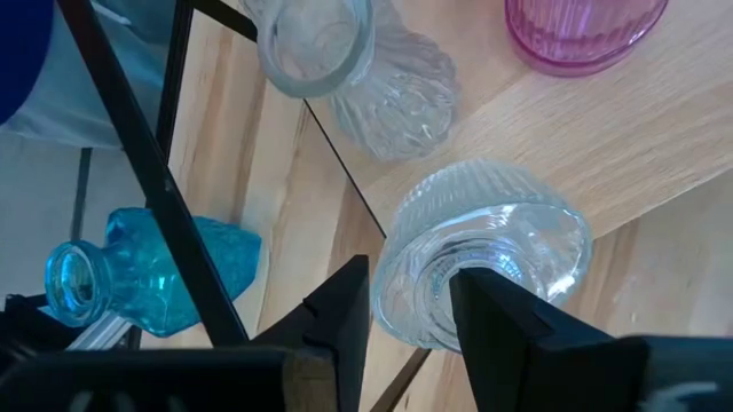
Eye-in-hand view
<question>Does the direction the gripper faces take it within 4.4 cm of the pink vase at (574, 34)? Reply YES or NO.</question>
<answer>NO.</answer>
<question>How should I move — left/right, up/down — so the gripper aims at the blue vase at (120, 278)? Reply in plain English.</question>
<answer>Roughly 15.5 cm to the left and 5.7 cm down.</answer>
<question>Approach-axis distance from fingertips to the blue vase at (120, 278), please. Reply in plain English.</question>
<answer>Around 8.6 cm to go.</answer>
